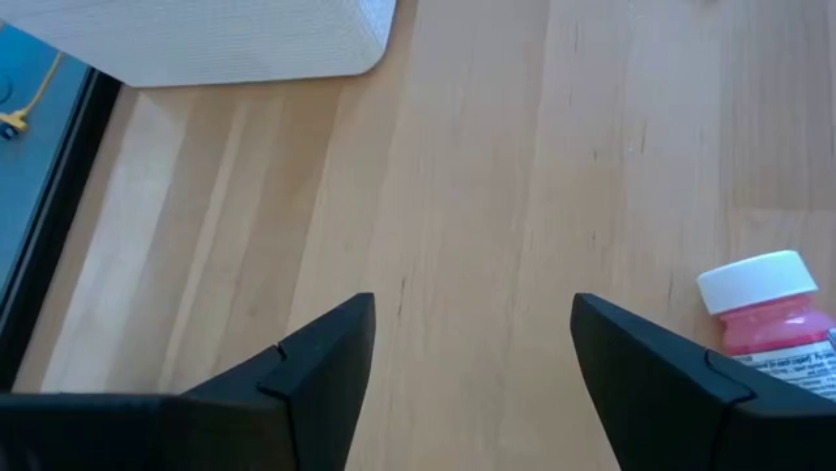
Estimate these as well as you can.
Tell me if the white cap would slide into a 3 cm opening without touching the sides. Yes or no?
Yes.
